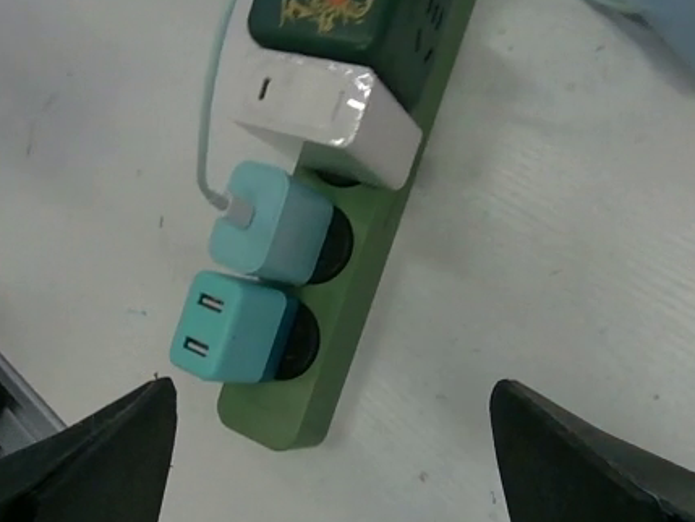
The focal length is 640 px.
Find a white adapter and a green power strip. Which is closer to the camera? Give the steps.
White adapter: pixel (323, 107), depth ≈ 21.6 cm
Green power strip: pixel (284, 414), depth ≈ 27.9 cm
Depths: 21.6 < 27.9
Answer: white adapter
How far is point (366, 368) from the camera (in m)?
0.30
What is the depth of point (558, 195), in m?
0.27
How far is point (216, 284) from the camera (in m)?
0.24
